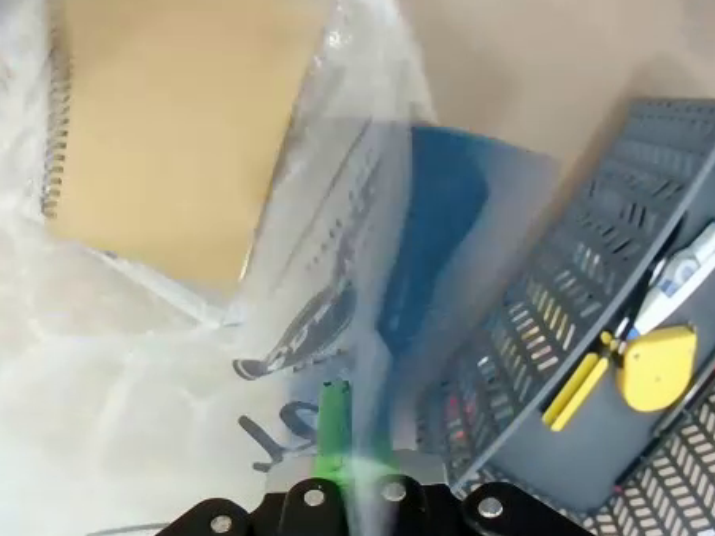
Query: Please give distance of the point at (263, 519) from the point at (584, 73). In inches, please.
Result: 10.3
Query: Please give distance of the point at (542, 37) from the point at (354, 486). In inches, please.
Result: 9.5
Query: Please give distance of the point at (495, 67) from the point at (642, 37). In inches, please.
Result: 3.5
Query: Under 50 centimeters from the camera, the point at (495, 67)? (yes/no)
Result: Yes.
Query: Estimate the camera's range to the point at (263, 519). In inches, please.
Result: 3.9
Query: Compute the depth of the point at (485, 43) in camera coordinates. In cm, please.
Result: 26.3
